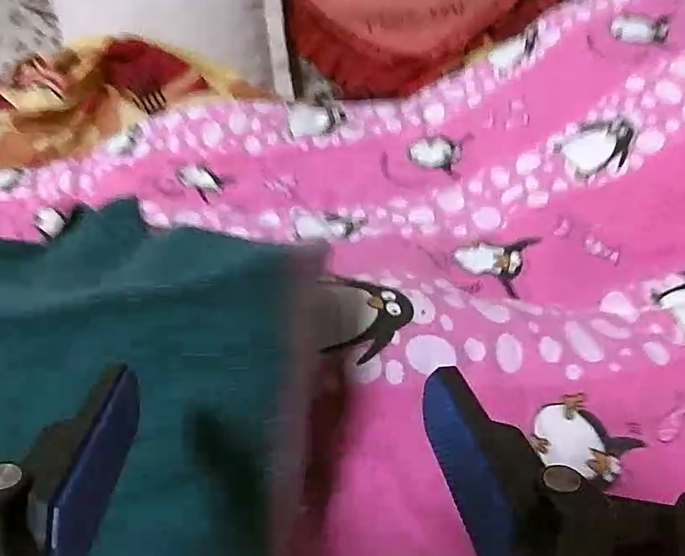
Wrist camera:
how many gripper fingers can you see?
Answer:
two
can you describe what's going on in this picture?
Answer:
a gripper is over a pink blanket printed with penguins and pale pebble-like spots, with a dark teal cloth on the left. behind the blanket there's a white pillow-like thing, a reddish ruffled cushion and some yellow and red fabric. parts of the picture are a bit blurry.
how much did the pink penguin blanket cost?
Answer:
i can't tell what it cost from a photo.
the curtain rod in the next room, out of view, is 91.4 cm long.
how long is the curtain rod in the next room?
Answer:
the curtain rod is 91.4 cm long.
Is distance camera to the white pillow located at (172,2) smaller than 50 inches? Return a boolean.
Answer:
True
